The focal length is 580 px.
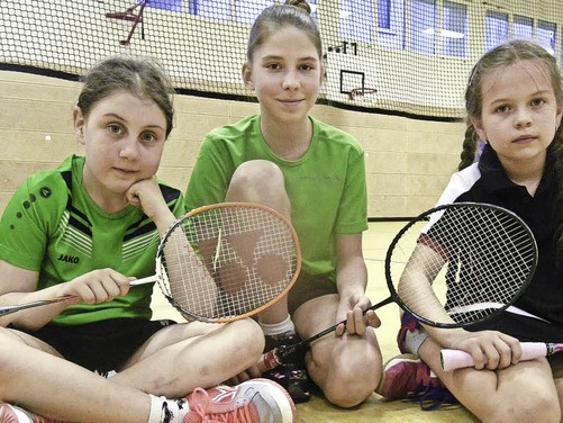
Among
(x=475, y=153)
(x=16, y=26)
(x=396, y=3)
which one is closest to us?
(x=475, y=153)

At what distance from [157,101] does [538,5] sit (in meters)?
8.73

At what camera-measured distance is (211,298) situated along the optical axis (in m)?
1.43

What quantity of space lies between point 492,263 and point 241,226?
2.18ft

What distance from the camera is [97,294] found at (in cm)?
124

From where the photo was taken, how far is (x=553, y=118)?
147 centimetres

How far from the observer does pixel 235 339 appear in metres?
1.34

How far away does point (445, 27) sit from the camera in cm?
816

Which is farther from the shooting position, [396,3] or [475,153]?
[396,3]

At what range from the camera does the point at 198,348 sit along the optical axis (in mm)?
1338

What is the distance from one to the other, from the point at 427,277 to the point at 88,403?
851 millimetres

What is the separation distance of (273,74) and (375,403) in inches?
38.7

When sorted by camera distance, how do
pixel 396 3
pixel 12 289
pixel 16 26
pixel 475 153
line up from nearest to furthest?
pixel 12 289, pixel 475 153, pixel 16 26, pixel 396 3

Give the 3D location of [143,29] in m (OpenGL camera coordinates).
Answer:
(-1.45, 1.91, -6.06)

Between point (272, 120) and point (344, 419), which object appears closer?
point (344, 419)

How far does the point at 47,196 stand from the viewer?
1440mm

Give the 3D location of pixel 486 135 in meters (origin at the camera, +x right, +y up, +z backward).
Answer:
(0.55, 0.21, -1.55)

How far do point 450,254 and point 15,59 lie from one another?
5681mm

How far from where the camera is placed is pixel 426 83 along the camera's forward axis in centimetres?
808

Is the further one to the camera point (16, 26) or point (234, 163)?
point (16, 26)

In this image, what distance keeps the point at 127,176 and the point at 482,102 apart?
953mm

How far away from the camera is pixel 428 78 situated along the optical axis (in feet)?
26.6

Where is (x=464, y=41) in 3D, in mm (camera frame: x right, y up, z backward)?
(2606, 2422, -8152)
